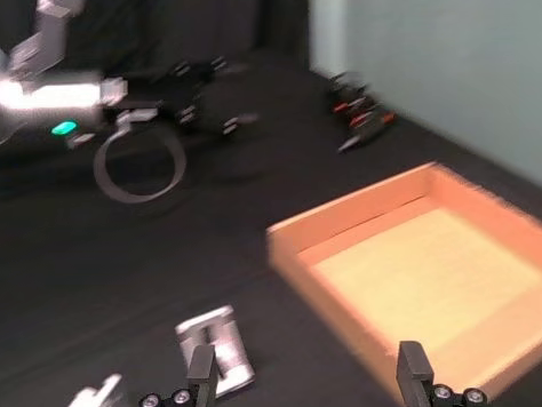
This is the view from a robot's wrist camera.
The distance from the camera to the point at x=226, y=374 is 31.7 centimeters.
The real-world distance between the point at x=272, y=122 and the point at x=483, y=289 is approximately 37.4 centimeters.
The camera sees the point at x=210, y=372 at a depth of 14.8 centimeters.
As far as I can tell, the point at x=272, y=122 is 65.1 centimeters from the camera.
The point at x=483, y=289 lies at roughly 38.4 centimeters from the camera.
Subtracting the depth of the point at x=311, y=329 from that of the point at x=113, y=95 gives 7.3 centimeters.
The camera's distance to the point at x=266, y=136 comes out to 61.8 centimeters.
